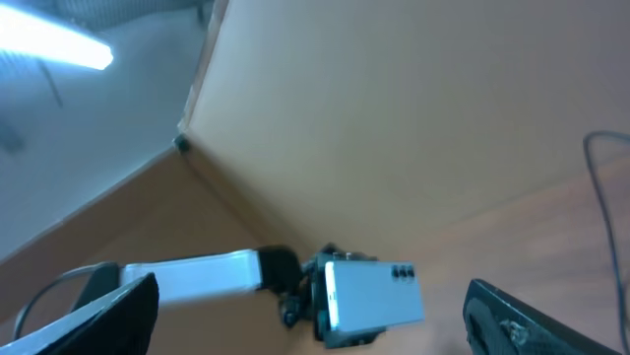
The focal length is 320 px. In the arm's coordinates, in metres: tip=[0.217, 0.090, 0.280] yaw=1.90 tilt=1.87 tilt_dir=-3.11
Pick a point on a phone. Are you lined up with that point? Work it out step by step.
Phone: at (372, 287)
Spot straight below the gripper: below the picture
Offset right in the picture ~ -0.018 m
Offset up in the picture ~ 0.264 m
Picture right, in the arm's axes = (cos(yaw), sin(yaw)) = (cos(1.90), sin(1.90)) = (-0.323, 0.946)
Picture up, in the arm's axes = (-sin(yaw), cos(yaw)) = (-0.946, -0.323)
Move = offset right * picture right + offset up * picture up = -0.018 * (-0.323, 0.946) + 0.264 * (-0.946, -0.323) = (-0.244, -0.102) m
New position = tip + move = (0.217, 0.090) + (-0.244, -0.102) = (-0.027, -0.012) m
Length of the move = sqrt((-0.244)**2 + (-0.102)**2) = 0.264 m
Lined up (within 0.02 m)? 0.264 >= 0.02, so no
